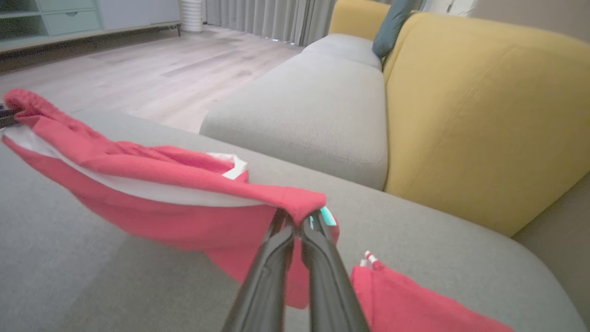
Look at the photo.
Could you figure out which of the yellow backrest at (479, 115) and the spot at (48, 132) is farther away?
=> yellow backrest at (479, 115)
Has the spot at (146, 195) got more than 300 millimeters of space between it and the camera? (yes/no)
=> no
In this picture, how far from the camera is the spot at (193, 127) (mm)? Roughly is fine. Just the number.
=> 1191
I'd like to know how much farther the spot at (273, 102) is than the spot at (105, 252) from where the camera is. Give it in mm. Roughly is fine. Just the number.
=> 440
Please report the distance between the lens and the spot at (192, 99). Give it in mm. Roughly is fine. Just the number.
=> 1446
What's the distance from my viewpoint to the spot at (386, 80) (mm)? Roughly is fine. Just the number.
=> 1327
